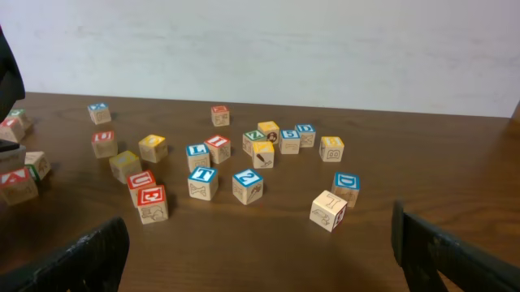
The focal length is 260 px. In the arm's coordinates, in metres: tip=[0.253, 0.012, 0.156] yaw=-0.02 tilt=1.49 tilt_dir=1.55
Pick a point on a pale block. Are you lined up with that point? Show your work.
Pale block: pixel (152, 144)
Spot straight below the gripper: below the picture
Error right in the picture ≈ -0.159 m
Error up in the picture ≈ 0.282 m
Picture right, in the arm's axes = (cos(yaw), sin(yaw)) = (cos(-0.02), sin(-0.02)) = (1.000, -0.020)
Picture up, in the arm's axes = (-sin(yaw), cos(yaw)) = (0.020, 1.000)
Move = error right × picture right + error up × picture up = -0.159 × (1.000, -0.020) + 0.282 × (0.020, 1.000) = (-0.153, 0.285) m
New position = tip + move = (0.253, 0.012) + (-0.153, 0.285) = (0.100, 0.297) m
Length of the move = √((-0.153)² + 0.285²) = 0.323 m
Lined up (within 0.02 m)? 0.323 ≥ 0.02, so no
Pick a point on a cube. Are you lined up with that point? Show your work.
Cube: pixel (203, 178)
Spot straight below the gripper: below the picture
Error right in the picture ≈ -0.067 m
Error up in the picture ≈ 0.203 m
Picture right, in the arm's axes = (cos(yaw), sin(yaw)) = (cos(-0.02), sin(-0.02)) = (1.000, -0.020)
Picture up, in the arm's axes = (-sin(yaw), cos(yaw)) = (0.020, 1.000)
Move = error right × picture right + error up × picture up = -0.067 × (1.000, -0.020) + 0.203 × (0.020, 1.000) = (-0.063, 0.204) m
New position = tip + move = (0.253, 0.012) + (-0.063, 0.204) = (0.190, 0.216) m
Length of the move = √((-0.063)² + 0.204²) = 0.214 m
Lined up (within 0.02 m)? 0.214 ≥ 0.02, so no
